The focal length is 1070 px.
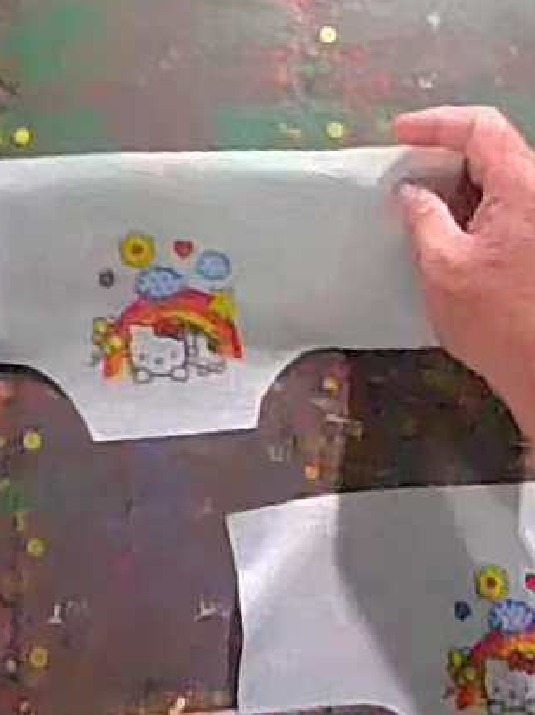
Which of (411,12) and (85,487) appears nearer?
(85,487)

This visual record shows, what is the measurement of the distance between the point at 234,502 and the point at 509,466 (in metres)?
0.15

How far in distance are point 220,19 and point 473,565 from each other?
0.34 m

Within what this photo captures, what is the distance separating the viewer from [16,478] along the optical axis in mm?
557

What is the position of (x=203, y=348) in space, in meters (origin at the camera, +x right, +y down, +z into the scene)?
(-0.035, -0.004, 0.580)

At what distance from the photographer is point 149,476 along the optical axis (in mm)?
565

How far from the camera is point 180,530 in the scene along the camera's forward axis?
56.1cm

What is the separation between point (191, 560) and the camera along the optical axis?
55.9 cm

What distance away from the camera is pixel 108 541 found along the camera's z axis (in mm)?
557

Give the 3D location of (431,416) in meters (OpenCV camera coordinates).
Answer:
(0.090, 0.033, 0.592)

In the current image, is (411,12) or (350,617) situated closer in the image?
(350,617)

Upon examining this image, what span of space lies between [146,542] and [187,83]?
0.854 feet

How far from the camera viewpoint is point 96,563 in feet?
1.82

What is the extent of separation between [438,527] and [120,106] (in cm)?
29.5

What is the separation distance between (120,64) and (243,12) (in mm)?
77

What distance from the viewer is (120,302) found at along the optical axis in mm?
574

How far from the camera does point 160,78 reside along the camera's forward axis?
0.62m

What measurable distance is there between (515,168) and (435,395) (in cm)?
13.3

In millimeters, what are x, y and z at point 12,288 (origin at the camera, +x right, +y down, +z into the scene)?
(-137, -37, 576)

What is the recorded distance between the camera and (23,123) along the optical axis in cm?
60.4

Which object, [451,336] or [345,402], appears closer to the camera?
[451,336]
